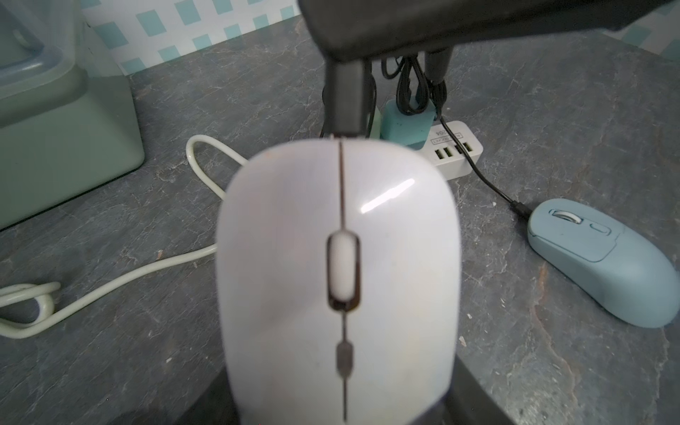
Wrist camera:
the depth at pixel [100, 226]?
238 millimetres
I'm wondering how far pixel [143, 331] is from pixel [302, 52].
402 millimetres
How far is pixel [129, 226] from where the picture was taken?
238 millimetres
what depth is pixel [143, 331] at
190 millimetres
